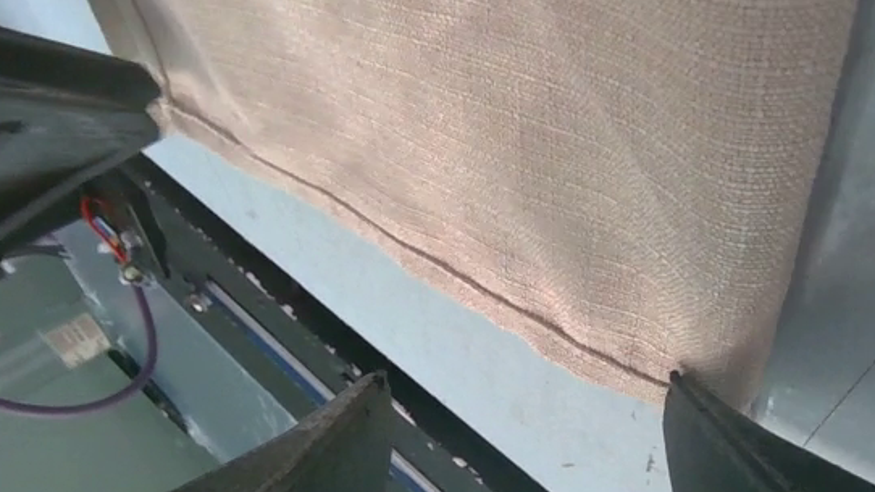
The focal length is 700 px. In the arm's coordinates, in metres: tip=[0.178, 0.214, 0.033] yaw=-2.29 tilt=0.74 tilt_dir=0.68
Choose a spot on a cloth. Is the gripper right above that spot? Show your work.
Cloth: at (533, 89)
Spot straight below the gripper: (581, 340)
Offset right in the image ≈ -0.017 m
Offset up in the image ≈ 0.054 m
Image right, in the arm's axes = (cos(yaw), sin(yaw)) = (cos(-2.29), sin(-2.29)) = (-0.659, -0.752)
Image up, in the arm's axes = (-sin(yaw), cos(yaw)) = (0.752, -0.659)
Move = offset right × image right + offset up × image up = -0.017 × (-0.659, -0.752) + 0.054 × (0.752, -0.659) = (0.052, -0.023) m
Goal = tip + move = (0.178, 0.214) + (0.052, -0.023) = (0.230, 0.191) m
Distance to move = √(0.052² + (-0.023)²) = 0.057 m
Lined up (within 0.02 m)? 0.057 ≥ 0.02, so no
